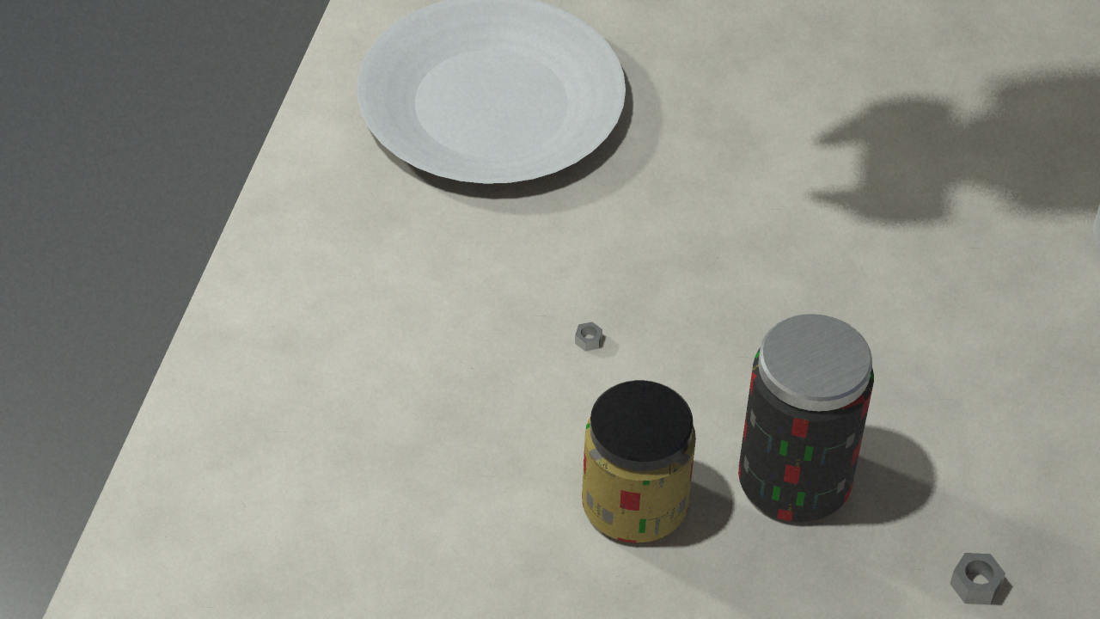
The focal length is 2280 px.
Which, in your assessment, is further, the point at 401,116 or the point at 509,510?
the point at 401,116

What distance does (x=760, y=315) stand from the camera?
5.899 ft

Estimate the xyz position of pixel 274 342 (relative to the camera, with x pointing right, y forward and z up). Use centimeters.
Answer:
(-21.3, 177.0, -2.6)

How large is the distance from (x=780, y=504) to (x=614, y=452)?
146mm

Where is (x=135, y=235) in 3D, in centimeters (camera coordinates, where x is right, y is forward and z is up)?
(-48.0, 264.5, 8.6)

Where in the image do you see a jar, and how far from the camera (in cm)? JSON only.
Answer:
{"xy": [638, 461], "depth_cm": 157.9}

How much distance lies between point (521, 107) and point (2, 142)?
102.0 cm

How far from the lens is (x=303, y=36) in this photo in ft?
9.401

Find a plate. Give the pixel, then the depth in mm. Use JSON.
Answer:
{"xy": [491, 89], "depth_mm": 1949}

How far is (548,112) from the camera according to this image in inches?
76.09

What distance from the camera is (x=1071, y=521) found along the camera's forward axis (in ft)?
5.500

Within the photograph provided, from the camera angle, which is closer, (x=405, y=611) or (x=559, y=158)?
(x=405, y=611)

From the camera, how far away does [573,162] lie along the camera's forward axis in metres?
1.868

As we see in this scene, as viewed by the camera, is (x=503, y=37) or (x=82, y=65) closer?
(x=503, y=37)

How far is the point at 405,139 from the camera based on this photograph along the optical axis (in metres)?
1.895

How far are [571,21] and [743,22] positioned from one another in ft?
0.515

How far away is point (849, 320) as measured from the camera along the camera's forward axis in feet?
5.894

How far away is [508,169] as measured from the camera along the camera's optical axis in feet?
6.153

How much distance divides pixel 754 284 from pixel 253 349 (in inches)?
15.68
